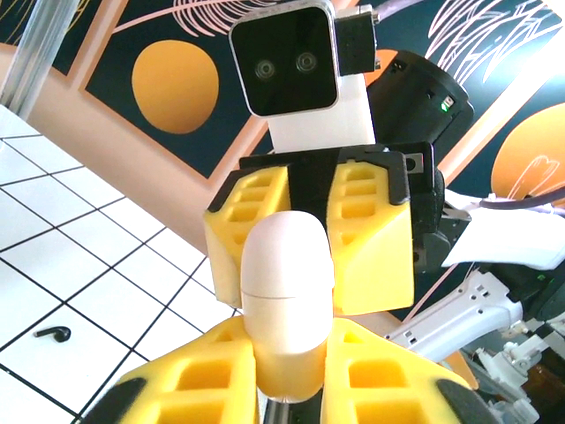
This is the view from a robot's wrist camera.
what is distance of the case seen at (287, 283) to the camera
The case seen at (287, 283) has a depth from the camera of 7.4 cm.
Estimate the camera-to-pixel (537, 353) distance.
In this image, the depth of pixel (537, 353) is roughly 114.3 cm.
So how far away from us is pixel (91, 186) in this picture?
Measured from the camera, pixel (91, 186) is 64.6 cm away.
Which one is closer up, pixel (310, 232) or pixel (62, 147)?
Comparing pixel (310, 232) with pixel (62, 147), the nearer to the camera is pixel (310, 232).
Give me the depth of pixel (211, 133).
From where the picture was taken, pixel (211, 133) is about 70.8 cm away.
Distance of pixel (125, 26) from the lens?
The range from the camera to pixel (125, 26) is 66.3 cm.
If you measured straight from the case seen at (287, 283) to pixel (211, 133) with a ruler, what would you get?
The segment joining the case seen at (287, 283) and pixel (211, 133) has a length of 67.4 cm.
